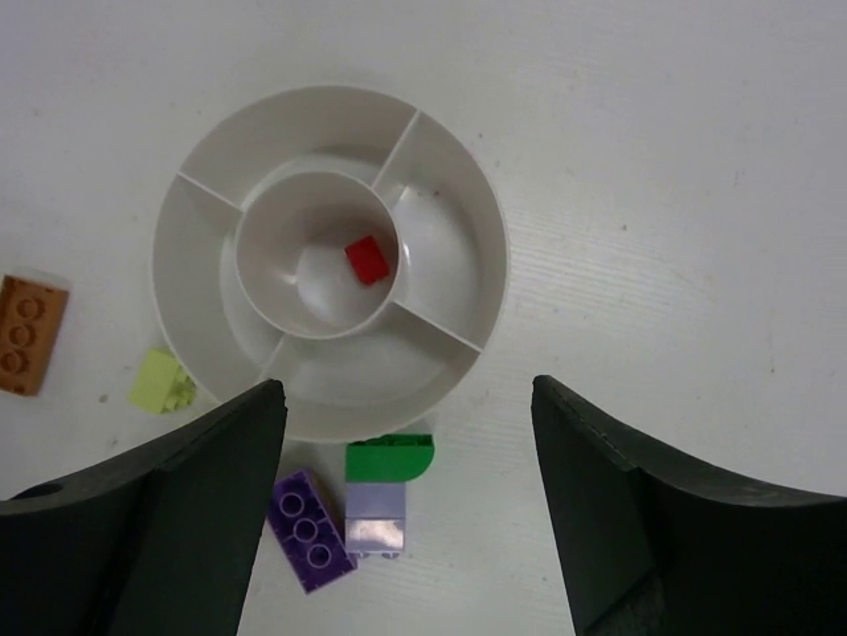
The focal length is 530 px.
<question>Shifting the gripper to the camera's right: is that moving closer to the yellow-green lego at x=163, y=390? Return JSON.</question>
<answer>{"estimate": "no"}</answer>
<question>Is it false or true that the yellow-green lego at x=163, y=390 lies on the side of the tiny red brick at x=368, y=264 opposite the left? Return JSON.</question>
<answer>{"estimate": "false"}</answer>
